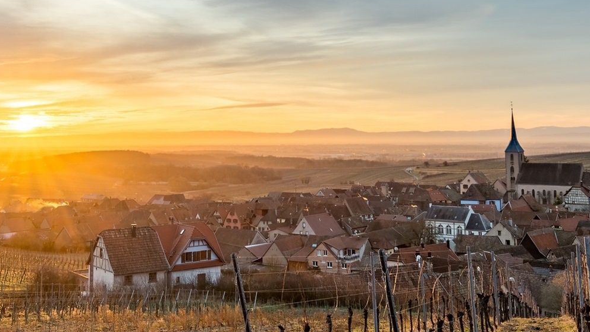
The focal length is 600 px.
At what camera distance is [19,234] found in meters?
71.4

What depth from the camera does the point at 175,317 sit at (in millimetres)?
21199

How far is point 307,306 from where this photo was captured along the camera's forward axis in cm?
3287

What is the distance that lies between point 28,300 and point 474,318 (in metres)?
22.9

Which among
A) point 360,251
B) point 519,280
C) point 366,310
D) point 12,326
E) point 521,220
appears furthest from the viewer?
point 521,220

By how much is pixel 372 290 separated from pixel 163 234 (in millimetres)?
30503

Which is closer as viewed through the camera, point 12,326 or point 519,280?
point 12,326

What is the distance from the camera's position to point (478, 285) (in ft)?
96.6

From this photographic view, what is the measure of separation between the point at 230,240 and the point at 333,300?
25356 millimetres

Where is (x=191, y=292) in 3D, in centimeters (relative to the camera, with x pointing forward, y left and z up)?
(3547, 601, -735)

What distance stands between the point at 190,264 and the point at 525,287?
71.8 ft

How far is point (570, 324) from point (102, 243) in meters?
29.0

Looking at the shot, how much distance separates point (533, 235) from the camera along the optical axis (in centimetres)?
5295

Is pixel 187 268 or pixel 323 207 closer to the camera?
pixel 187 268

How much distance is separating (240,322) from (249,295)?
16.3 m

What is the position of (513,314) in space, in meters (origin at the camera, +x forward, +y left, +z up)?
(25.21, -9.08, -6.14)

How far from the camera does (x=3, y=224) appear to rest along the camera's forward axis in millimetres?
75552

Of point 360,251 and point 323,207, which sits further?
point 323,207

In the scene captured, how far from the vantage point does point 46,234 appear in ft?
235

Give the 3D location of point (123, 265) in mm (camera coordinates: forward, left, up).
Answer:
(38719, 10942, -6295)

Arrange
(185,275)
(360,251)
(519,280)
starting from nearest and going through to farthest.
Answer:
(519,280) → (185,275) → (360,251)

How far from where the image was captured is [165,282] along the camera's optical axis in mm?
39950

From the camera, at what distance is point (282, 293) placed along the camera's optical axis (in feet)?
101
